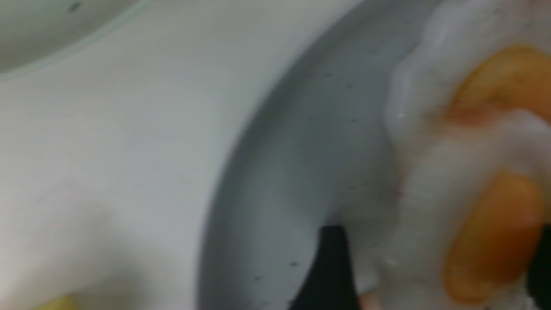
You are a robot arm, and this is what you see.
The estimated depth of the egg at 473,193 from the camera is 5.0 inches.
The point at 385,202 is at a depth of 5.2 inches.
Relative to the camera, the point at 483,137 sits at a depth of 4.9 inches.
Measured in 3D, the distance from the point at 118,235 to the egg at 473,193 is 4.5 inches.
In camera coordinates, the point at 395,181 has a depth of 5.1 inches.
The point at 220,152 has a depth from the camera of 4.8 inches.
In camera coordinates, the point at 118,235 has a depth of 4.8 inches.
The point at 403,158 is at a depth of 5.1 inches.
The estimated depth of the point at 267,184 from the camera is 5.0 inches.
